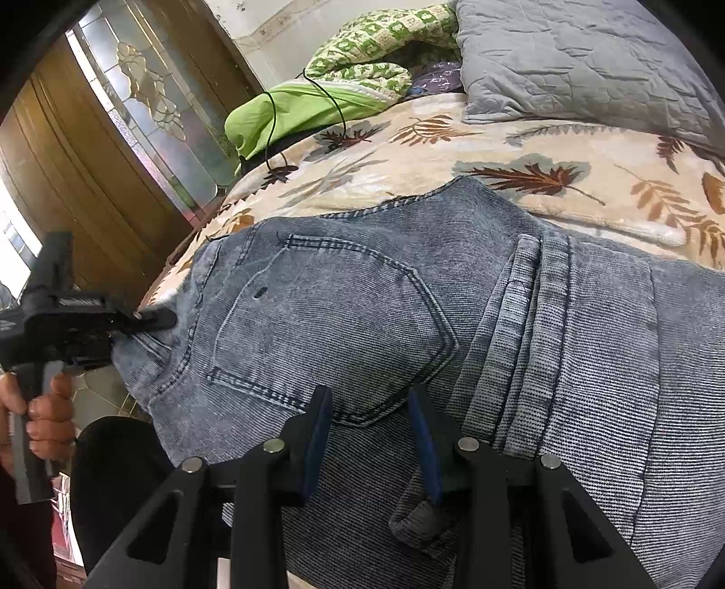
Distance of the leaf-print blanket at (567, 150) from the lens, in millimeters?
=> ~215 mm
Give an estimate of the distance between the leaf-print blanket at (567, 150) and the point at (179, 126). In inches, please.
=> ~43.2 in
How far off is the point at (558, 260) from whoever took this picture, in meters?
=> ~0.106 m
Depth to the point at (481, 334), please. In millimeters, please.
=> ~122 mm
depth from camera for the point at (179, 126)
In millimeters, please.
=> ~633 mm
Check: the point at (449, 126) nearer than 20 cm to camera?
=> No
